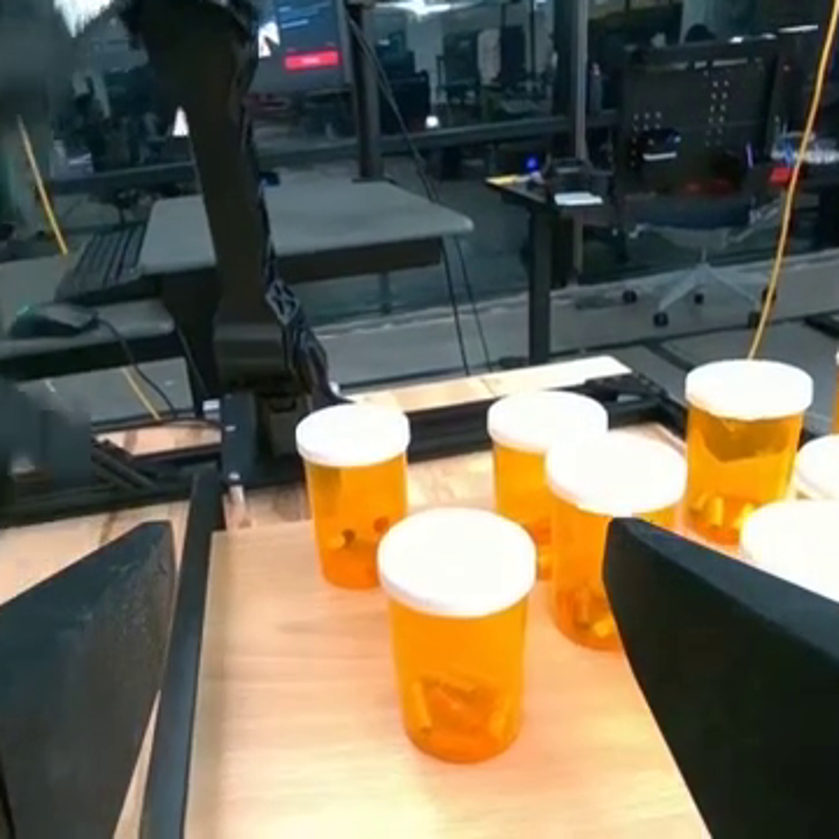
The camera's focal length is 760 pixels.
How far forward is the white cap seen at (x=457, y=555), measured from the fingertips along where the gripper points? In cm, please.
9.6 centimetres
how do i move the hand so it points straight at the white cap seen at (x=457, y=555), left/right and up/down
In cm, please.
right 2.6 centimetres, down 5.8 centimetres
